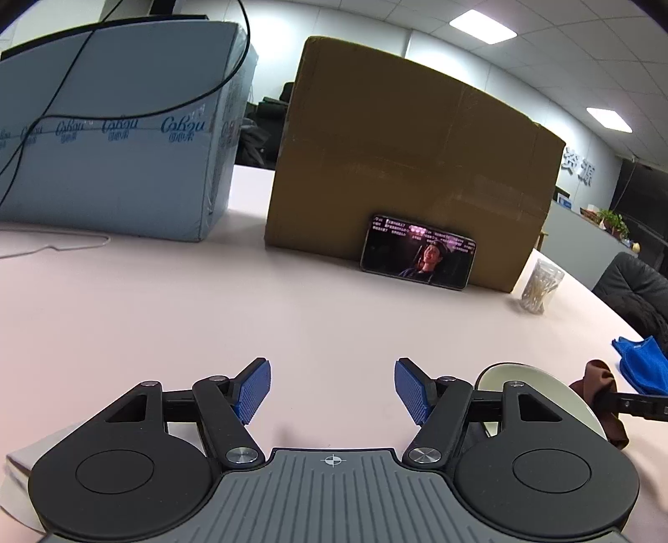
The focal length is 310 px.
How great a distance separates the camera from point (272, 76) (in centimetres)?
325.4

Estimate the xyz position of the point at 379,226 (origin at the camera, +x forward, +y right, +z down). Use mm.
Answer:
(429, 60, -84)

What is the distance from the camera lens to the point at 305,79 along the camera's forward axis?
33.8 centimetres

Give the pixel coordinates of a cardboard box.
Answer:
(409,167)

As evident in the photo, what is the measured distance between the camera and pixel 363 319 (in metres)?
0.34

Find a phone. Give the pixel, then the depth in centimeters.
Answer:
(418,253), 44.3 centimeters

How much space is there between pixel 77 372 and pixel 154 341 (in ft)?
0.24

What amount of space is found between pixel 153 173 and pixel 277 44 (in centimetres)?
405.1

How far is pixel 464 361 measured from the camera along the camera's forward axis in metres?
0.30

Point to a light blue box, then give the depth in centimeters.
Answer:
[113,138], 30.2 centimeters

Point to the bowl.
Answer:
(539, 384)

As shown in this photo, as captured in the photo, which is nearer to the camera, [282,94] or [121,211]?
[121,211]

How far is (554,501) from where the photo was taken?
39mm

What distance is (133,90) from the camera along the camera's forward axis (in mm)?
277

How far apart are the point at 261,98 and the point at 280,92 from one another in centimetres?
25.9

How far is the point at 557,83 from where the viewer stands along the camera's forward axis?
2763 millimetres

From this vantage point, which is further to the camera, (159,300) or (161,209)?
(161,209)

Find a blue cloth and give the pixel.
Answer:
(643,368)

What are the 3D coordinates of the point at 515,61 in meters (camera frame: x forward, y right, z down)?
(2.796, 2.380, -2.997)

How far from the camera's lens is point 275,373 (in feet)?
0.76

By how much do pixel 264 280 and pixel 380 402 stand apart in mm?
201

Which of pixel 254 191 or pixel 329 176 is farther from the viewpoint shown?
pixel 254 191
